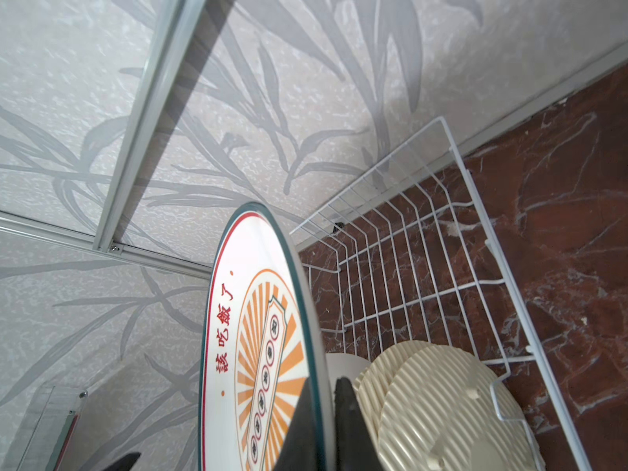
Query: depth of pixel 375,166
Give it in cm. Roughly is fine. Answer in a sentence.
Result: Seen from the camera, pixel 375,166 lies at a depth of 47 cm.
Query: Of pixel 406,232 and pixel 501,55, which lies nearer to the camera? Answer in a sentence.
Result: Of pixel 406,232 and pixel 501,55, the shallower in depth is pixel 501,55.
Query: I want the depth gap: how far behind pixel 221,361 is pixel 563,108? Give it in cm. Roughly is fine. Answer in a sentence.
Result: Along the viewing axis, pixel 563,108 lies beyond pixel 221,361 by 10 cm.
